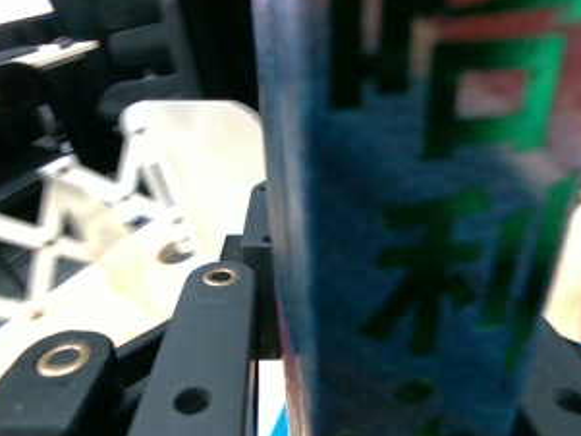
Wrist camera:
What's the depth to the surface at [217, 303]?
72 mm
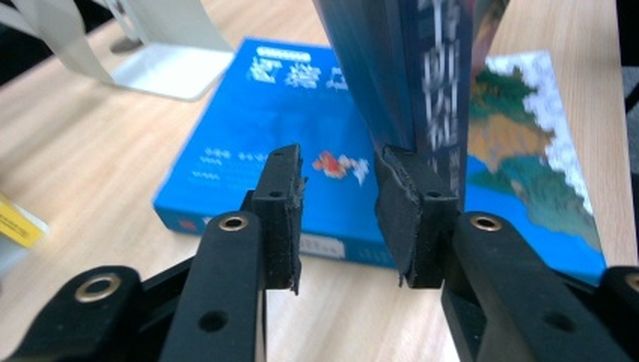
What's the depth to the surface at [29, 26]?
301 mm
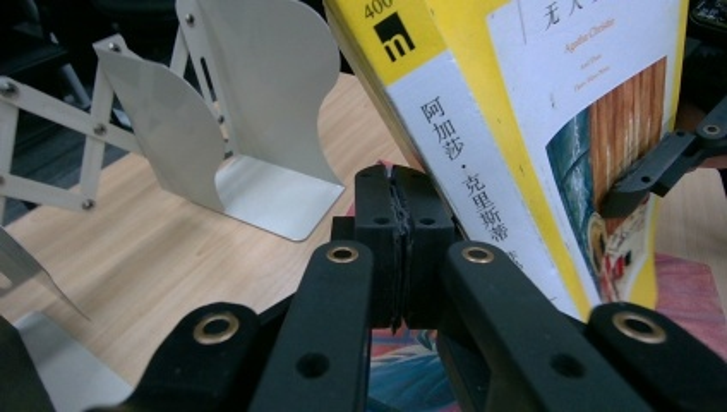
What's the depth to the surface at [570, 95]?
120 mm
